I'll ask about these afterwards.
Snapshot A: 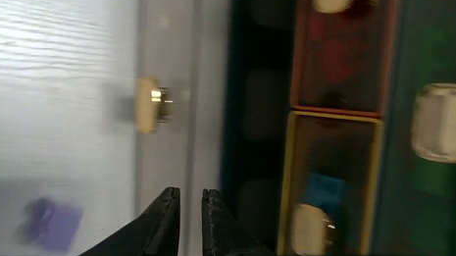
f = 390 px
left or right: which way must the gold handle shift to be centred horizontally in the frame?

Right.

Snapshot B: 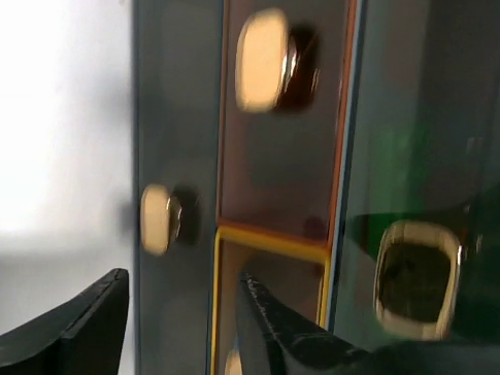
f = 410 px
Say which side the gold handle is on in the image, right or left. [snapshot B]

Left.

